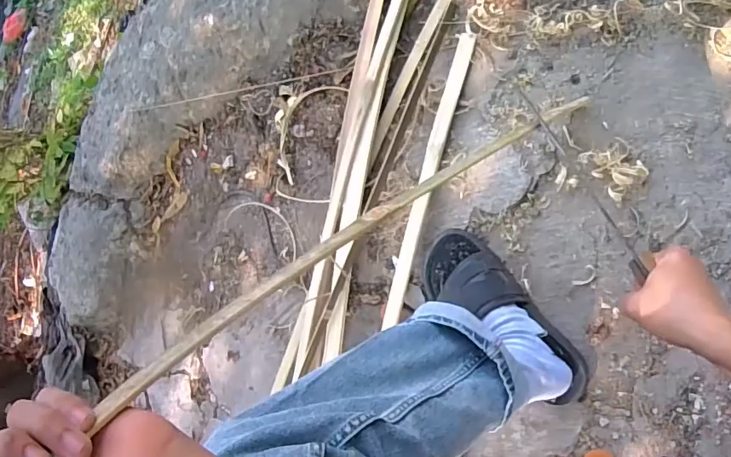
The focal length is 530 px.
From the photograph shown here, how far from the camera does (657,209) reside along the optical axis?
592 millimetres

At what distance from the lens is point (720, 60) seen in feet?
1.78

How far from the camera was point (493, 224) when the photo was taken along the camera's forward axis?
694 mm

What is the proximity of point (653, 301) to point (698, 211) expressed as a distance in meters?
0.28

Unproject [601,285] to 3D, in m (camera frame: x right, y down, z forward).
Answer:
(0.299, 0.068, 0.621)

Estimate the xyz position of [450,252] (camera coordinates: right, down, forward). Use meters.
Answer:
(0.112, 0.031, 0.692)

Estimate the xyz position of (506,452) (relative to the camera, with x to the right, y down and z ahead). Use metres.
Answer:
(0.187, 0.308, 0.661)

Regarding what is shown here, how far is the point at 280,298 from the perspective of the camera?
0.86 meters

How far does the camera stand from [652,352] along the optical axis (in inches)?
22.80

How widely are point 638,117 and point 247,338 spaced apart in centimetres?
70.1

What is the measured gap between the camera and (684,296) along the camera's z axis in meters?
0.35

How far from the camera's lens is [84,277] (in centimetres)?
100.8

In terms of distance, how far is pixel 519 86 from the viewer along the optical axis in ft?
2.24

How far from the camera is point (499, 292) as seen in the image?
63.9 centimetres
